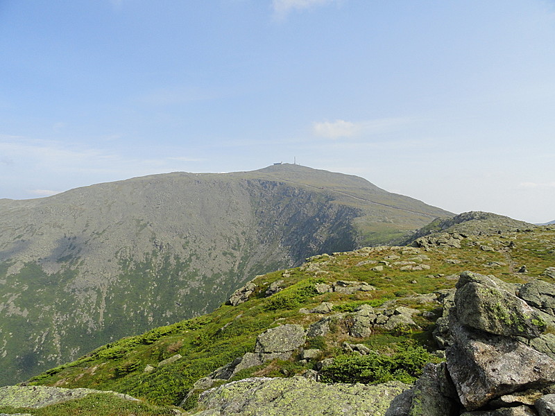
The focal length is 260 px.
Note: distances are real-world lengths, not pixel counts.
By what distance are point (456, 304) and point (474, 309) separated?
3.54ft

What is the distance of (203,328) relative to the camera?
158 ft

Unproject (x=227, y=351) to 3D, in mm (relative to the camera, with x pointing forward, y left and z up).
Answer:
(28328, 5361, -15557)

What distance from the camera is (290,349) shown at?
77.5 ft

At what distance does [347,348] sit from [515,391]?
1486 cm

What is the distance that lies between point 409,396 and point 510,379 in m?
3.32

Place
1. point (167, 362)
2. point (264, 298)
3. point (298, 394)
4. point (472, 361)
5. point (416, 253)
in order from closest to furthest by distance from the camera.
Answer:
point (472, 361) < point (298, 394) < point (167, 362) < point (264, 298) < point (416, 253)

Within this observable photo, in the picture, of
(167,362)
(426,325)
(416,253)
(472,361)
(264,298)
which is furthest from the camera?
(416,253)

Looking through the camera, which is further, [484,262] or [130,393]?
[484,262]

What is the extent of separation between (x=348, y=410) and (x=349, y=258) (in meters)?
62.6

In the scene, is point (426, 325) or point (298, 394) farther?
point (426, 325)

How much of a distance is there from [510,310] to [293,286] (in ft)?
140

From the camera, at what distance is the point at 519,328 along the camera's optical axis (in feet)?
28.8

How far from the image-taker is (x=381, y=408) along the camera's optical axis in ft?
40.8

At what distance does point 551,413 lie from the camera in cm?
693

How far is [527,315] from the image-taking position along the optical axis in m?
8.95

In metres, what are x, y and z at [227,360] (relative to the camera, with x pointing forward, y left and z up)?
(26.42, 5.00, -15.35)

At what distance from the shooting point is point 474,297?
31.5 ft

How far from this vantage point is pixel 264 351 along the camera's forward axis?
23.7 metres

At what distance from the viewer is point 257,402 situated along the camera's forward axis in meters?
14.7

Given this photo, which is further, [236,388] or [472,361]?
[236,388]

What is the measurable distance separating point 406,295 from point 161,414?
3213 centimetres

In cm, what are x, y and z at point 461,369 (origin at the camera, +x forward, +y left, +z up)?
(912, -641, -564)
